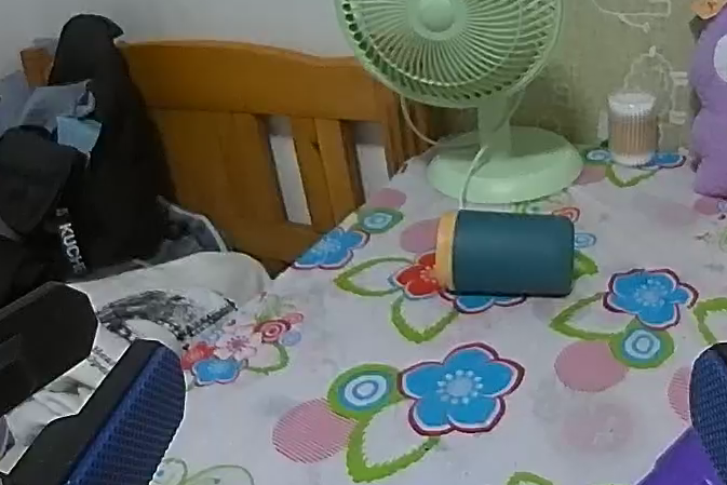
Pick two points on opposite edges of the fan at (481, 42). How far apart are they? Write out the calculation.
True size: about 19.5 cm
Endpoints: (358, 57), (558, 33)
Size in pixels = sqrt((558 - 358)^2 + (57 - 33)^2) = 201 px
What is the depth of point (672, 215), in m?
0.630
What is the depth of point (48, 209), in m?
0.913
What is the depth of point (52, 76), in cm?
113.4
